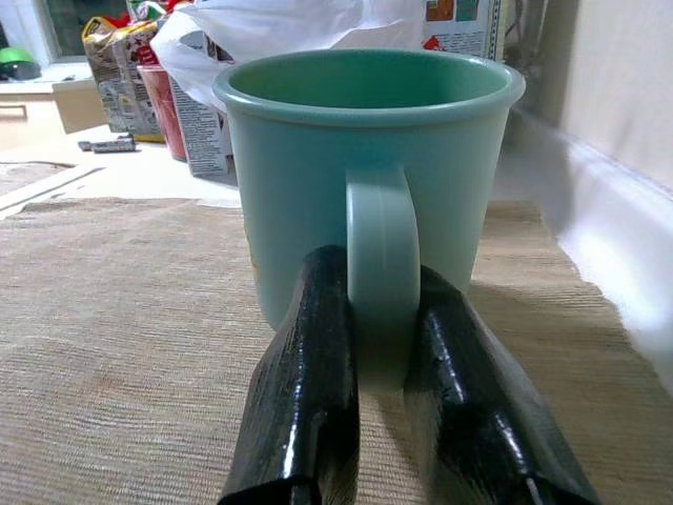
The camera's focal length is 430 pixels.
Ranking the point at (394, 164) and the point at (513, 209) by depth, the farther comes out as the point at (513, 209).
In this image, the depth of the point at (153, 404) is roughly 123 millimeters.
The vector from the point at (368, 357) to the point at (394, 164) has a length of 41 millimeters.
The depth of the point at (315, 69) exceeds that of the point at (368, 357) by 85 millimeters.
As for the point at (266, 166) and the point at (122, 302), the farther away is the point at (122, 302).
The distance of the point at (513, 209) from the point at (122, 302) is about 201 millimeters.
Taking depth into account, the point at (315, 69) and the point at (266, 166) are 72 millimeters apart.
